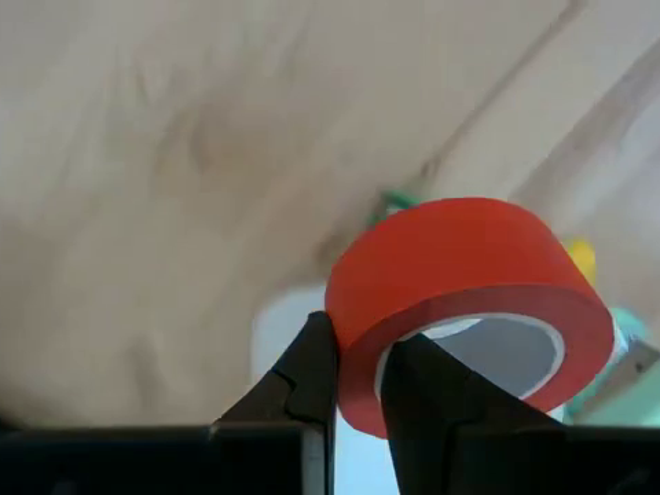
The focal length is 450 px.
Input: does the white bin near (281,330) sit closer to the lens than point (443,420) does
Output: No
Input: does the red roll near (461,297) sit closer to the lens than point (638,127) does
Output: Yes
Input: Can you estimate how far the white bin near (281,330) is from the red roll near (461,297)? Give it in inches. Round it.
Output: 6 in
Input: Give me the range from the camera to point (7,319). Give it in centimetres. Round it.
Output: 18 cm
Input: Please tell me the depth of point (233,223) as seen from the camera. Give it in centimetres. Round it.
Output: 19 cm
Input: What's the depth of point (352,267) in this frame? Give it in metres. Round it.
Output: 0.10 m
